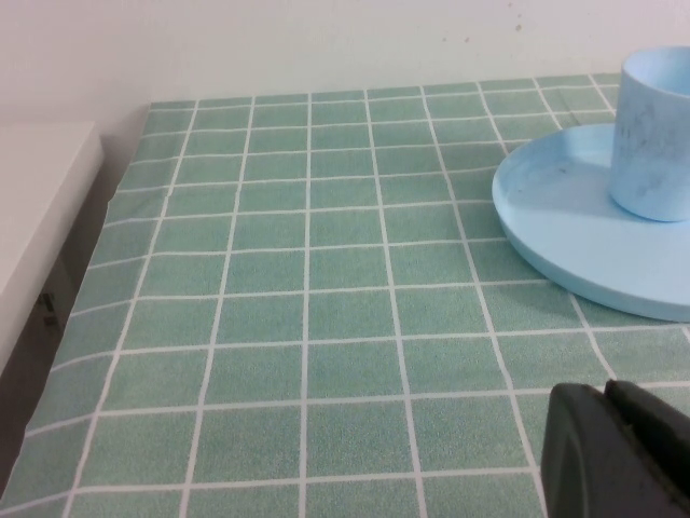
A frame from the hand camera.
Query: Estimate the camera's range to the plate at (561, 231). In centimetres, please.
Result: 40.1
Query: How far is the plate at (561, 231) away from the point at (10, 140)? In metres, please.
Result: 0.426
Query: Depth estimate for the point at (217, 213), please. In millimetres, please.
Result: 441
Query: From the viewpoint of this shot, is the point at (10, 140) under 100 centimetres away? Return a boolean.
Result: true
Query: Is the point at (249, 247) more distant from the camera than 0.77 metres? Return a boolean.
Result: false
